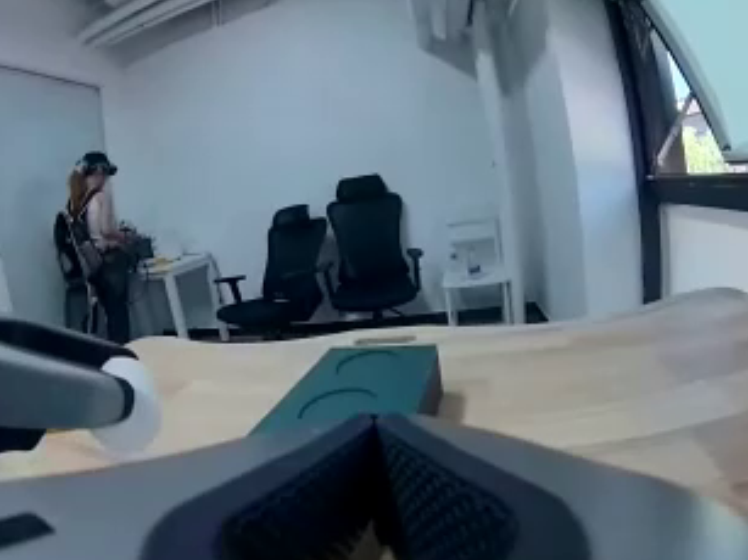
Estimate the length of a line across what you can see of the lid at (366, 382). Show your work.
Actual span ≈ 17.0 cm
Edge pixels: (288, 393), (440, 372)
Span in the image = √((440 − 288)² + (393 − 372)²) = 153 px
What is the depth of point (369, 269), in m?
2.478
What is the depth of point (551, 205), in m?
1.809
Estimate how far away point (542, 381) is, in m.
0.437
